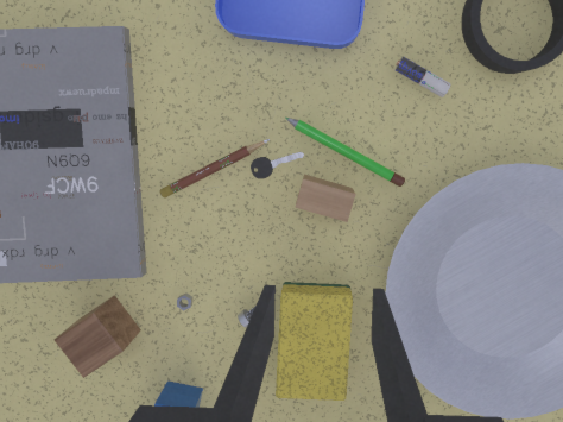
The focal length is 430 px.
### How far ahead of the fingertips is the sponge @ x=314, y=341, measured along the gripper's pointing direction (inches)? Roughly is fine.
9 inches more.

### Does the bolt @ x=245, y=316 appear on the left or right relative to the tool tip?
My answer: left.

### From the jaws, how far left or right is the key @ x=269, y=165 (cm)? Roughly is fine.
Approximately 5 centimeters to the left.

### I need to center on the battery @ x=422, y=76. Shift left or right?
Confirmed: right.

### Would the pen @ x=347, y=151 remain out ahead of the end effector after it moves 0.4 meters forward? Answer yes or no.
No.

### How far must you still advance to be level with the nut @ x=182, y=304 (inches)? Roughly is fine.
Roughly 10 inches.

